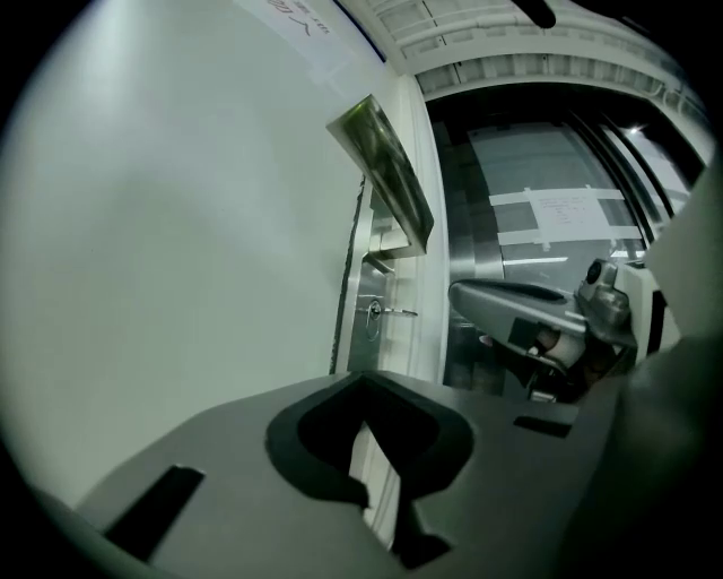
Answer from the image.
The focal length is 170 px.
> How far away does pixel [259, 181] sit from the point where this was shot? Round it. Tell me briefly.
It's about 3 inches away.
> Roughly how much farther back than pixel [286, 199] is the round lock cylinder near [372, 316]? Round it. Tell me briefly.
Around 2 inches, I think.
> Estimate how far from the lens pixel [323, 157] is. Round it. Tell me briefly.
It's roughly 5 inches from the lens.
